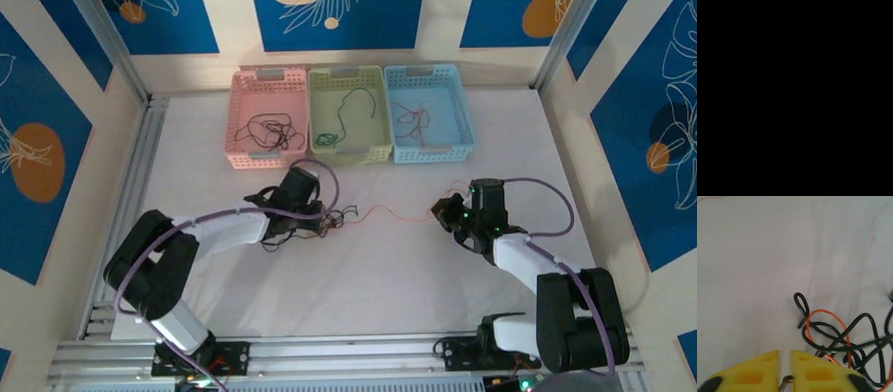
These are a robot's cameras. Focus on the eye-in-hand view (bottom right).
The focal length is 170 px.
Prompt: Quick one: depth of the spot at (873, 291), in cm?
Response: 15.2

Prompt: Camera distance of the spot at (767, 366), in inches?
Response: 2.8

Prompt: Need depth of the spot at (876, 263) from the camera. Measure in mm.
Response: 157

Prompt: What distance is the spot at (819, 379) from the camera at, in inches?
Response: 2.9

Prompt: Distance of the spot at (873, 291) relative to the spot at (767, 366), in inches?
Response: 4.7

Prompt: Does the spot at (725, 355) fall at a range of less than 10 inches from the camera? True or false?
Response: True.

